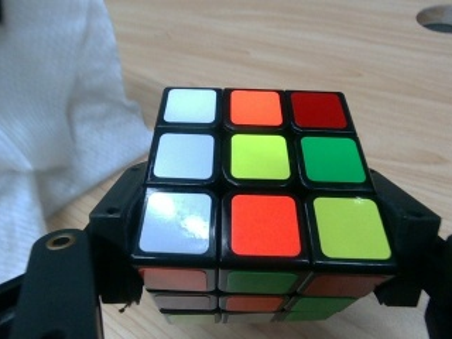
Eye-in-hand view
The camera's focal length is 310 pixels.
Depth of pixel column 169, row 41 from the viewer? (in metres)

0.313

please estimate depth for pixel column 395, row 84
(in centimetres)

22.8

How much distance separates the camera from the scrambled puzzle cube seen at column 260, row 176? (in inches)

2.7

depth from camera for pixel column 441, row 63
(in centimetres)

23.4

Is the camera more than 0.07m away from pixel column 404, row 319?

yes

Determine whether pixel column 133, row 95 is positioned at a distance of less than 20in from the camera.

yes

